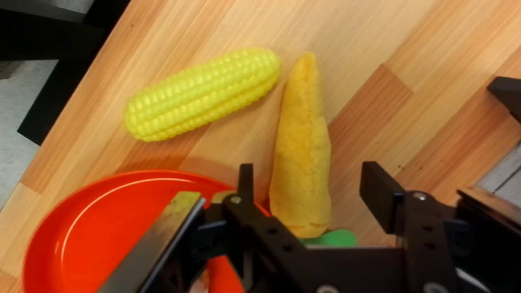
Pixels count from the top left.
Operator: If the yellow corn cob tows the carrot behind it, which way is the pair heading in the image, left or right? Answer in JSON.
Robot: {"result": "left"}
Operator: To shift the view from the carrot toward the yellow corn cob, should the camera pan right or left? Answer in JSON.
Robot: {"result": "left"}
